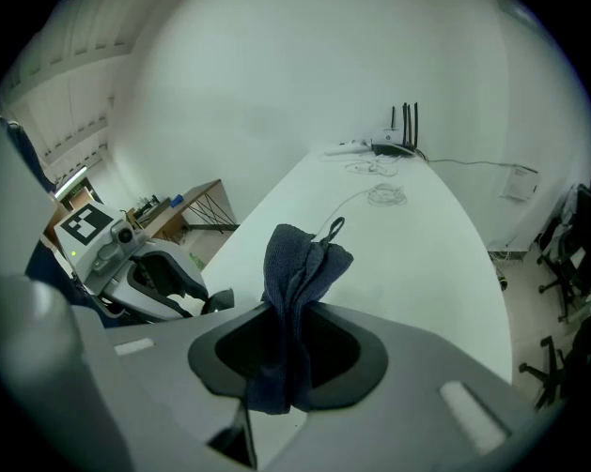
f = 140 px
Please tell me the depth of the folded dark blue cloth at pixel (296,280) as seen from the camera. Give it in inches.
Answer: 3.9 inches
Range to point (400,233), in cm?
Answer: 23.9 centimetres
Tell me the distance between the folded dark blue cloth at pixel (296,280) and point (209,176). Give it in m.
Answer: 1.554 metres
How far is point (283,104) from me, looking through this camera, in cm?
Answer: 63.7 centimetres
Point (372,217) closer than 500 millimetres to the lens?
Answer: yes
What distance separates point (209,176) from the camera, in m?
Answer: 1.227 metres
